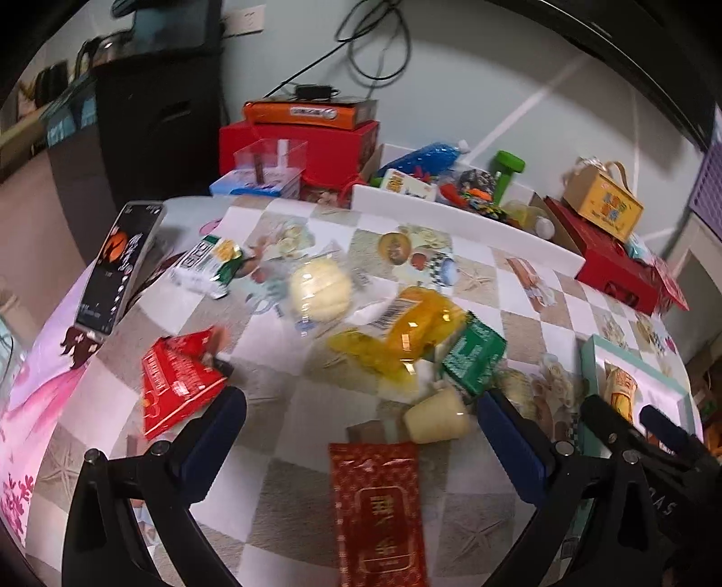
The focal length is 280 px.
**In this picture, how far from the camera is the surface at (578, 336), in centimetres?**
28.1 cm

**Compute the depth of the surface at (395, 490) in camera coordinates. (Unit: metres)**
0.153 m

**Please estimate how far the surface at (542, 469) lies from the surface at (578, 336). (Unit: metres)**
0.324 m

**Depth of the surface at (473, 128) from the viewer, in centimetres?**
50.9 cm

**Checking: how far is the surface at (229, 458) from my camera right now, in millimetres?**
157 mm

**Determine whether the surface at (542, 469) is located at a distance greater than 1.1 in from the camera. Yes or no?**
yes

